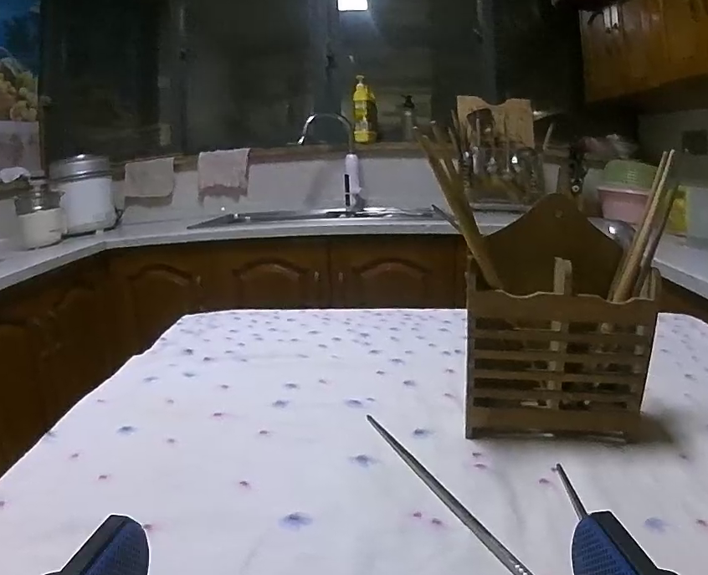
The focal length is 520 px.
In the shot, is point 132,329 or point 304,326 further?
point 132,329

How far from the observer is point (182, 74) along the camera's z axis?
2071 millimetres

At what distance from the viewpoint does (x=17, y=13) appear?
172.2 centimetres

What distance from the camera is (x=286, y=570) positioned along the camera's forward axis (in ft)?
0.785

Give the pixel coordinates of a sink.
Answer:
[328, 213]

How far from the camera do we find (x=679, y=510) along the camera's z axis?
261 mm

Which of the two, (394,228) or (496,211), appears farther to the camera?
(496,211)

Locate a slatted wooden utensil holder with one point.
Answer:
[561, 362]

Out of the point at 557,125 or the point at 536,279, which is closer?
the point at 536,279

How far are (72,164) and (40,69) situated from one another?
0.828 meters

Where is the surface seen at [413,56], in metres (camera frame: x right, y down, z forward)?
(0.238, -0.967, 1.989)

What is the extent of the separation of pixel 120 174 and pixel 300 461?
77.32 inches

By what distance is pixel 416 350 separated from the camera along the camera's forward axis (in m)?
0.567

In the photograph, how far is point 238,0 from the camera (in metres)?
1.998

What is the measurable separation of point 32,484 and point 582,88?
227.6 centimetres

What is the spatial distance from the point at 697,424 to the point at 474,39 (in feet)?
6.494

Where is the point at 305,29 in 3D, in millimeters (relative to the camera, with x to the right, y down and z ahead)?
(-200, -1106, 2003)

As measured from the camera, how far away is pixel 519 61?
194.8cm

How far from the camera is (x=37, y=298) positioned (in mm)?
1151
